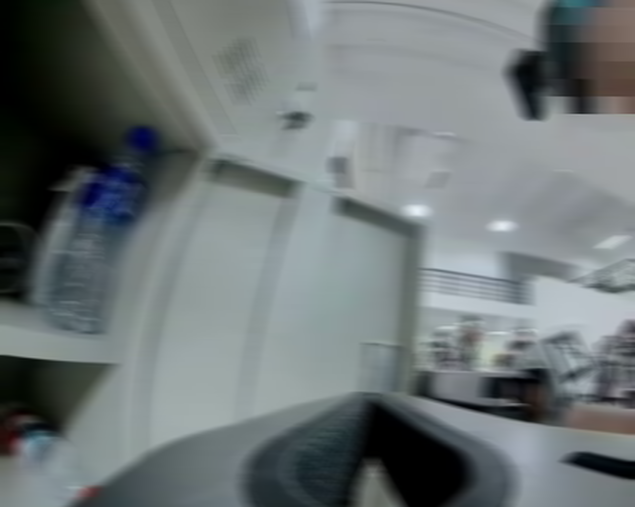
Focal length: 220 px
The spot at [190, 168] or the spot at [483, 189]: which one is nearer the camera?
the spot at [190, 168]
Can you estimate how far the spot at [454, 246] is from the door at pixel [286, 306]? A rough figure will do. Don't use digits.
six thousand six hundred seven millimetres
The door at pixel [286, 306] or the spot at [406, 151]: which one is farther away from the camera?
the spot at [406, 151]
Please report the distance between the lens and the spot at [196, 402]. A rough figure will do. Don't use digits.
one hundred fifty-five millimetres
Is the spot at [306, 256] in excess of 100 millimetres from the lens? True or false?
true
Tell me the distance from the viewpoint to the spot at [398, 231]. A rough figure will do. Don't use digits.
two hundred fifty millimetres
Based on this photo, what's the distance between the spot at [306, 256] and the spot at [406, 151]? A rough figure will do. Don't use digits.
four thousand five hundred thirty-two millimetres
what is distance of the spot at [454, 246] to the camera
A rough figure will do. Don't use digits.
five thousand five hundred forty-one millimetres
